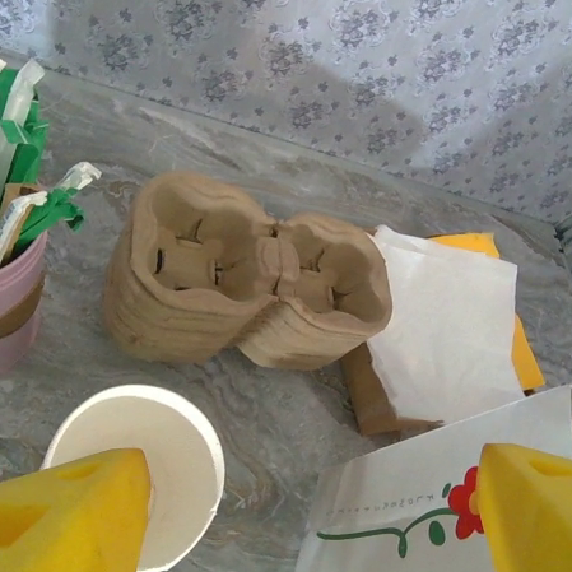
How much further along its pointing direction must the tool tip go to reach the level of the white cup @ (x=147, y=418)? Measure in mm. 154 millimeters.
How would you describe where the flowered paper bag @ (x=395, y=524) is, relative to the fingers, on all three gripper axes? Measure in mm. 54 millimeters to the right / 195 millimeters down / 147 millimeters forward.
